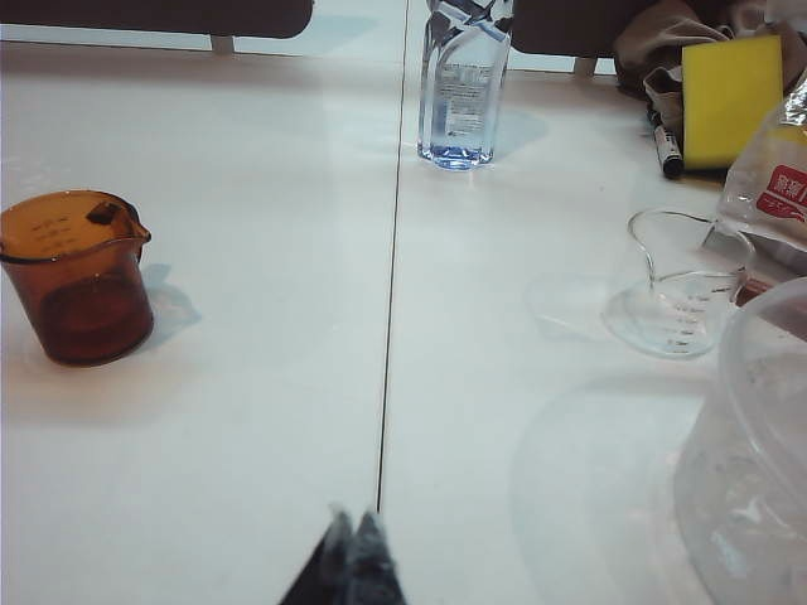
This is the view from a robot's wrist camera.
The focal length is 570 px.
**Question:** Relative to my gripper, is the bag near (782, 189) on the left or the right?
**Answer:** right

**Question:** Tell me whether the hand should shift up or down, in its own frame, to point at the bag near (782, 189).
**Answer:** down

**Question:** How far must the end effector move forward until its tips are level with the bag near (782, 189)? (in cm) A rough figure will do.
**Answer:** 27

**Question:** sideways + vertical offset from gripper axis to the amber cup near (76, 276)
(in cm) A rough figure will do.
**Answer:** 13 left; 4 down

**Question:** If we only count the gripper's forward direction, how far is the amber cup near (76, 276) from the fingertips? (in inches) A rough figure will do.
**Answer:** 6

